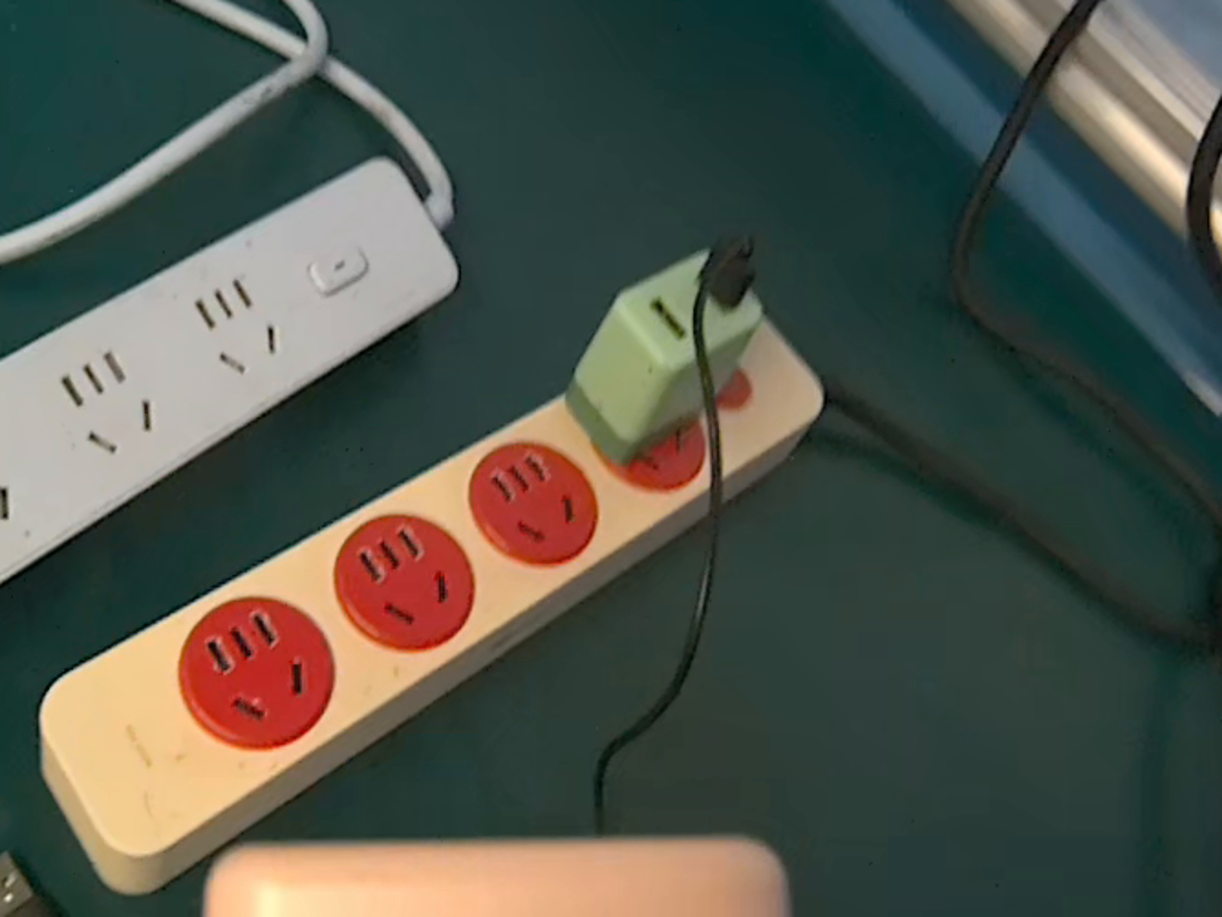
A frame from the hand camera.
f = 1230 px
Of the boxy green charger and the cream power strip at 214,712, the one farther from the camera is the boxy green charger.
Based on the photo, the length of the cream power strip at 214,712 is estimated at 17 cm.
In reality, the cream power strip at 214,712 is 5 cm wide.
